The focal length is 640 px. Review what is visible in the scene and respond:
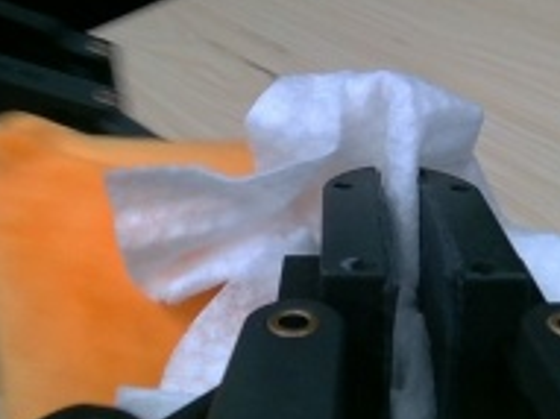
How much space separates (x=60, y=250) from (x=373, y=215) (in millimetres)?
64

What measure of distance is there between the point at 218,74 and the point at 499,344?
373 millimetres

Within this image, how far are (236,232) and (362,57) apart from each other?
1.037 feet

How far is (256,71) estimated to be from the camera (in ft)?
1.378

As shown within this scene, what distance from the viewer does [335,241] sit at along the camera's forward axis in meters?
0.080

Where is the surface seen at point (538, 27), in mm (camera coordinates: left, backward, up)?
(-164, -387, 115)

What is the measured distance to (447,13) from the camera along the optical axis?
0.428m

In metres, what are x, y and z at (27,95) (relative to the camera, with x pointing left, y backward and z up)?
(0.072, -0.187, 0.033)

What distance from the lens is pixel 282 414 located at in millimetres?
57

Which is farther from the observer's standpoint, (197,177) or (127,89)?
(127,89)

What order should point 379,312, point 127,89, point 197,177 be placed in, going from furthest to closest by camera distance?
1. point 127,89
2. point 197,177
3. point 379,312

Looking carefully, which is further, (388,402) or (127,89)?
(127,89)

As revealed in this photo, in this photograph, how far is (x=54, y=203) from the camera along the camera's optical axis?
0.130 metres

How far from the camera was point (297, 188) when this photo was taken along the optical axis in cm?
10.9

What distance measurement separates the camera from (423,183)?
3.96 inches

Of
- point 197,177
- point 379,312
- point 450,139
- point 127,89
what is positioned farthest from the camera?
point 127,89

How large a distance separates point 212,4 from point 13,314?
0.447 metres

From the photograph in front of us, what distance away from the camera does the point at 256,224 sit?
0.364ft

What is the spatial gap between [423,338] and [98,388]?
0.053m

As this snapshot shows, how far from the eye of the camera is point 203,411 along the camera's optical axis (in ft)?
0.221

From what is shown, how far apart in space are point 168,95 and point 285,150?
1.053ft

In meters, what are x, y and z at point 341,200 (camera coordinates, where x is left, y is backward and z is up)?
(-0.009, -0.091, 0.001)
